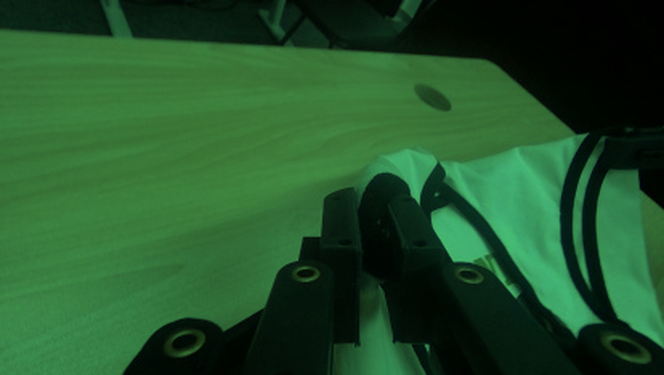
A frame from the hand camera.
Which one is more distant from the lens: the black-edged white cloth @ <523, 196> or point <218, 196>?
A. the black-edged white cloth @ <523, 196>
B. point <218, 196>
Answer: A
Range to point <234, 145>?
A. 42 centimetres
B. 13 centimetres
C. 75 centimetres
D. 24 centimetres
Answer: D
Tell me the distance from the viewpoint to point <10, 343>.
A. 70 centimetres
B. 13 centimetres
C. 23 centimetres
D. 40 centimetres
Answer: B
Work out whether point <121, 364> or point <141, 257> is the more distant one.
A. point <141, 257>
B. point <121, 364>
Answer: A
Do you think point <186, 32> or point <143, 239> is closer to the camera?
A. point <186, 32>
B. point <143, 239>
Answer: B
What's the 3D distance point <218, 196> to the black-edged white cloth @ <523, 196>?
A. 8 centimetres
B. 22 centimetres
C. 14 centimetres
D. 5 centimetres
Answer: B
